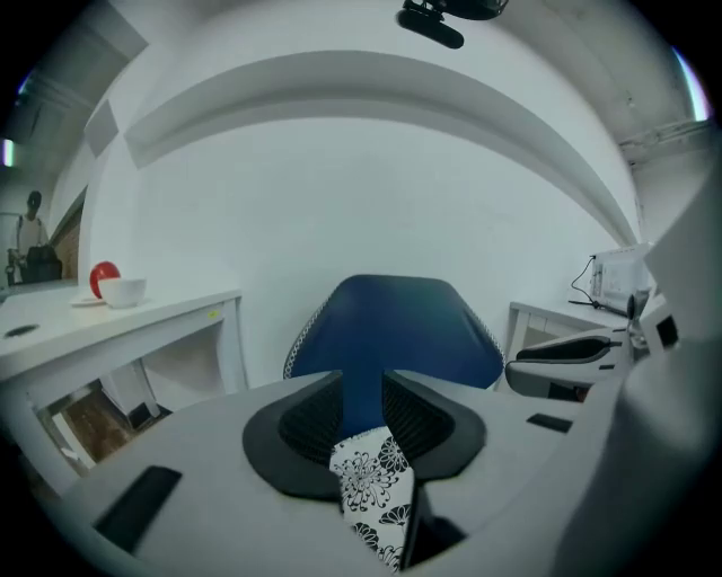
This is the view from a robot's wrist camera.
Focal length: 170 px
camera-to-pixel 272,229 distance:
16.9in
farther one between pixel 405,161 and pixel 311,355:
pixel 405,161
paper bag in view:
no
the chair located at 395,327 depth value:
12.7in
